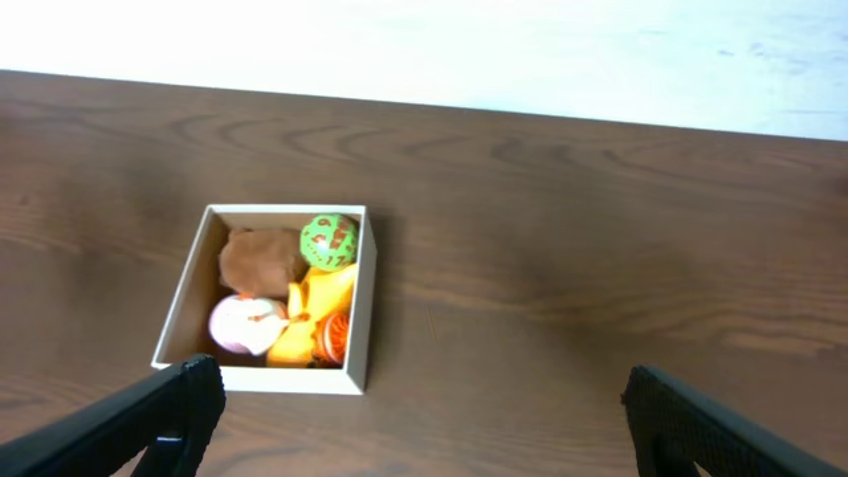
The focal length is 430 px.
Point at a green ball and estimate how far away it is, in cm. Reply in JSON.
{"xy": [327, 236], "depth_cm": 46.0}
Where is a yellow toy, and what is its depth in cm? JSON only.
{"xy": [322, 293], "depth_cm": 47.0}
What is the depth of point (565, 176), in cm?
62.3
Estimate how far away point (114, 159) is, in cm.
67.5
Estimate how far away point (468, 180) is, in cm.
62.5
